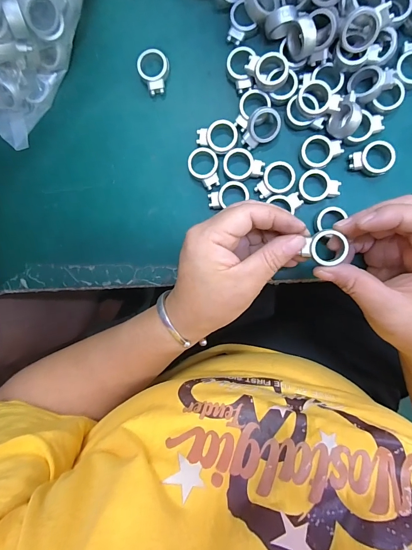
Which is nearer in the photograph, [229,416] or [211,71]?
[229,416]

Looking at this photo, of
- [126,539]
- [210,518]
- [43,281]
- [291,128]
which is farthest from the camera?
[43,281]

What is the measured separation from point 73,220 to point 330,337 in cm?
31.2

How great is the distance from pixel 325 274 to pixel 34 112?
27.9cm

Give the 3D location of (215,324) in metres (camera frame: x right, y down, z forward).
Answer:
(0.007, 0.037, 0.230)

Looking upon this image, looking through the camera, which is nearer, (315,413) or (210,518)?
(210,518)

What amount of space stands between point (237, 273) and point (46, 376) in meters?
0.186

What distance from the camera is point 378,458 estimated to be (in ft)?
0.616

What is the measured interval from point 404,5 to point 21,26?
28.0 centimetres

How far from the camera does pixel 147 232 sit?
275 millimetres

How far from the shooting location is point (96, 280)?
28.4 cm

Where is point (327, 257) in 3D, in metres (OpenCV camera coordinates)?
(0.092, -0.013, 0.232)

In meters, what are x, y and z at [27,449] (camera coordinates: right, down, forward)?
(-0.109, 0.106, 0.189)

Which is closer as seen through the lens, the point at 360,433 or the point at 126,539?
the point at 126,539

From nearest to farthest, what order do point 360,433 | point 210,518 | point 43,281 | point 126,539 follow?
point 126,539
point 210,518
point 360,433
point 43,281

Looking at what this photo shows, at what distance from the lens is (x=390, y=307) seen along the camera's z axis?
0.212 m

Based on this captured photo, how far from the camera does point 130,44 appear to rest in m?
0.263

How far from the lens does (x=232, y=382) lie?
23.9cm

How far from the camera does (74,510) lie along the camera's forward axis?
0.483ft

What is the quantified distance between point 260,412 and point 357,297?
0.105 meters

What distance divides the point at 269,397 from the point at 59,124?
0.288 meters

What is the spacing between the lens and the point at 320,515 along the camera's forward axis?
0.172 m

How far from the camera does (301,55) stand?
0.780ft
